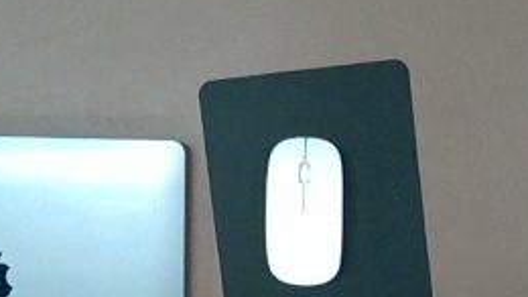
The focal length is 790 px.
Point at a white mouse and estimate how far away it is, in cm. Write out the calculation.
Location: (303, 180)
Edges: (304, 137), (304, 285)
Apparent size = 285 − 137 = 148 px
Actual size ≈ 11.5 cm
Distance from the camera = focal length × actual size ÷ apparent size = 790 × 11.5 ÷ 148 = 61.4 cm
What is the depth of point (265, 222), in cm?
62.0
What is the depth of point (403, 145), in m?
0.62
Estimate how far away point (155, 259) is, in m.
0.61
